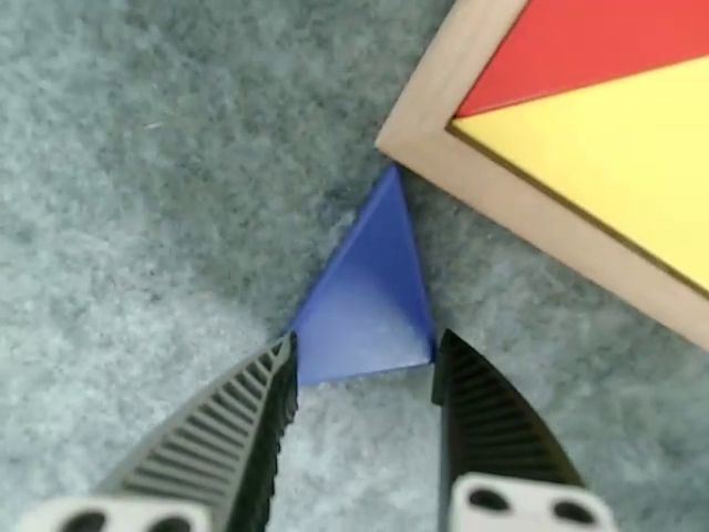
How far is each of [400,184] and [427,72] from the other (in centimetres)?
2.4

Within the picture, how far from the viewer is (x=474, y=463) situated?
0.082m

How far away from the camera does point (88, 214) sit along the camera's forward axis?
114mm

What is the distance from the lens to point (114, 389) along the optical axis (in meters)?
0.131

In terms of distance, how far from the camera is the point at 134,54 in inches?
3.99

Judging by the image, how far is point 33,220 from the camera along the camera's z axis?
0.377ft

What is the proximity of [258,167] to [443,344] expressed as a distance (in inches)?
2.29

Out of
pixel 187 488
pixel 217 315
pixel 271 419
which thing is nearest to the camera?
pixel 187 488

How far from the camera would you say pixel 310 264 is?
0.120 m

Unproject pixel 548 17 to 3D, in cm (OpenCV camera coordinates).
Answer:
(3.8, -4.5, 9.5)

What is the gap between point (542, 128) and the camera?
10.4cm

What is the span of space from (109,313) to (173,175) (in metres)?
0.040

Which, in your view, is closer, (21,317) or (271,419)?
(271,419)

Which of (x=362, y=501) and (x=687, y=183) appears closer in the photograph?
(x=687, y=183)

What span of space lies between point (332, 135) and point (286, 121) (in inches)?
0.40

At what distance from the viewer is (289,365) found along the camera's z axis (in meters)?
0.110

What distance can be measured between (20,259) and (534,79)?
0.394 ft

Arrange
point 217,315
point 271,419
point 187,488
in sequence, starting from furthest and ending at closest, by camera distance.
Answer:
point 217,315
point 271,419
point 187,488

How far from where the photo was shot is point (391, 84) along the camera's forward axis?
0.104 meters

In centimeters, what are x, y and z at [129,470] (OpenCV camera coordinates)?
(-3.4, 3.3, 8.0)

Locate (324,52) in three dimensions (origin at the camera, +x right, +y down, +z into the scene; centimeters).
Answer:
(-0.4, -4.2, 10.1)

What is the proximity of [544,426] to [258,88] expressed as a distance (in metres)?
0.085

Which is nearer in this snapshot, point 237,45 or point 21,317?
point 237,45
